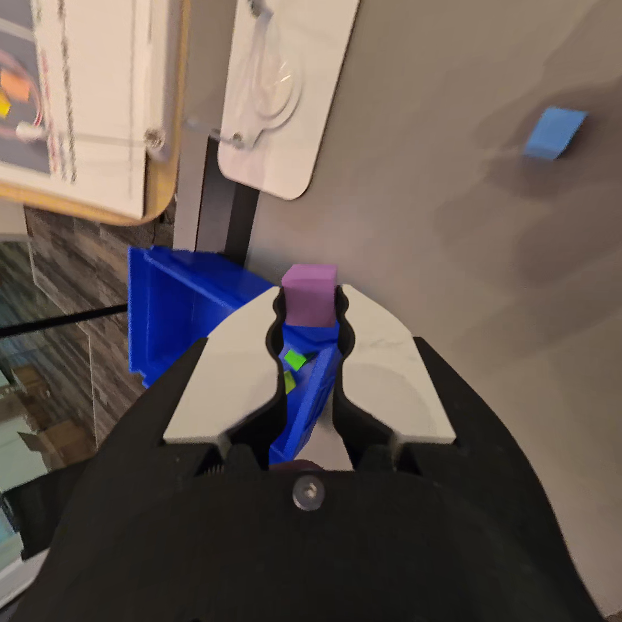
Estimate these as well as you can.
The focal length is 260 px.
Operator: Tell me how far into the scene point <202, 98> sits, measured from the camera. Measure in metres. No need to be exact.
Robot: 0.39 metres.
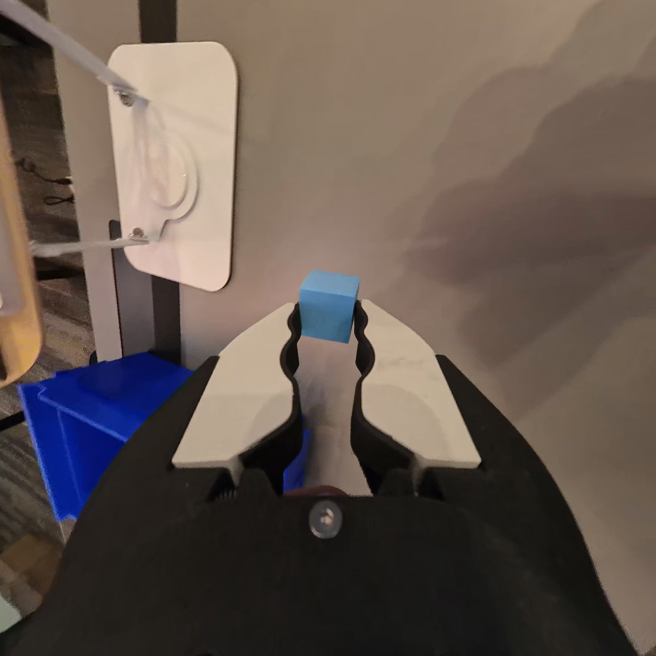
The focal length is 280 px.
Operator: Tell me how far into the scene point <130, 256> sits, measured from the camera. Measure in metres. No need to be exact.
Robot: 0.36 metres.
